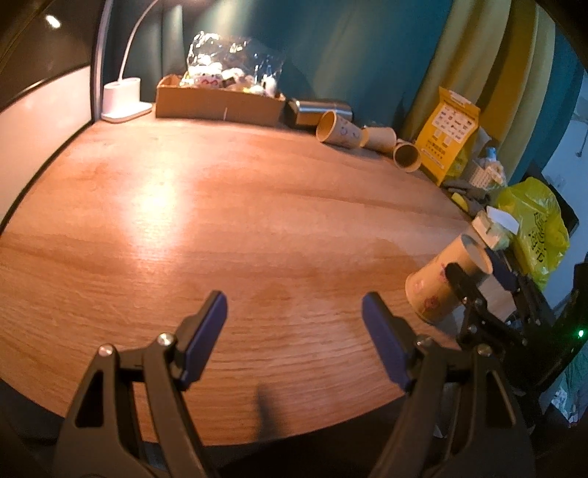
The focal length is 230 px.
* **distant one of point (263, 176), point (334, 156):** Point (334, 156)
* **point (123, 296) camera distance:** 12.8 cm
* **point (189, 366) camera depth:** 6.5 cm
